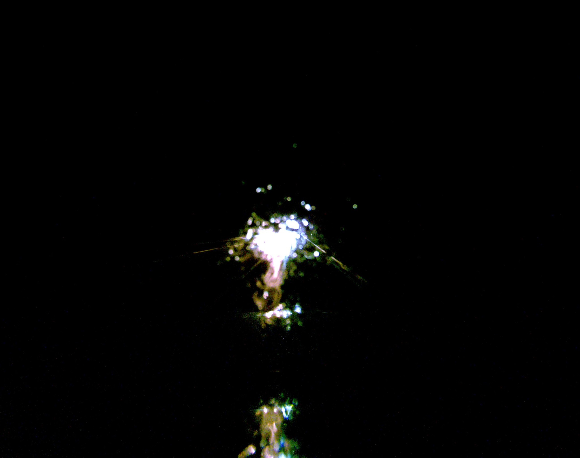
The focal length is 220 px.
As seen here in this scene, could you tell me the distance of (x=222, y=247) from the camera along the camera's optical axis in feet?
68.2

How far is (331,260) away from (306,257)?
47.5 metres

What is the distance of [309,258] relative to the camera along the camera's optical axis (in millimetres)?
57554

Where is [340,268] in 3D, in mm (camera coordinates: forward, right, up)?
(8467, 1800, -1585)

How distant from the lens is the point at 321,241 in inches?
878

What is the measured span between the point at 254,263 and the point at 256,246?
25.8 metres

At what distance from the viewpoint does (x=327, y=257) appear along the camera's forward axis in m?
11.6

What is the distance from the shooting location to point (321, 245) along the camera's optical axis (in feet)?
62.8

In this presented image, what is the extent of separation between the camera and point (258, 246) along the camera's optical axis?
3536 cm

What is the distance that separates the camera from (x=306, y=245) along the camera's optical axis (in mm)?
57914

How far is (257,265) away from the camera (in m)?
9.42

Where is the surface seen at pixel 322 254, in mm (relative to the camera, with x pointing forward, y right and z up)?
(13293, 1734, -1646)

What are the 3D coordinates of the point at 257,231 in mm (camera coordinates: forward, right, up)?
(41172, -6875, -752)

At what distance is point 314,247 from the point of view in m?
18.3
